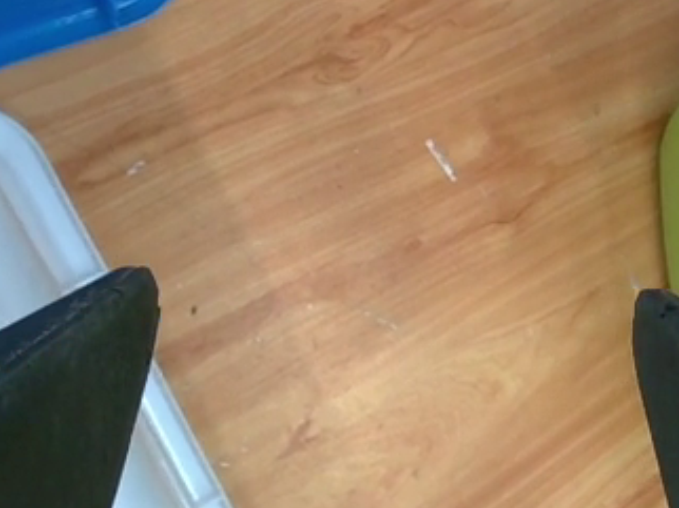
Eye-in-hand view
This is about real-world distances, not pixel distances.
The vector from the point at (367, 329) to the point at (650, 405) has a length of 0.28 m.
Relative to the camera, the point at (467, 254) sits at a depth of 0.44 m.
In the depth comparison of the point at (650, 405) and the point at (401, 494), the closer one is the point at (650, 405).
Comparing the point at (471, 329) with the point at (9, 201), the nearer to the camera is the point at (9, 201).
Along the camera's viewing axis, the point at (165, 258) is 0.38 m out.
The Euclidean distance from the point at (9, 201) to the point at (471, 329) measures 0.26 m.
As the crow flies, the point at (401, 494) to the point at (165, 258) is 0.17 m.
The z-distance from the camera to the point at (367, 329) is 0.42 m.
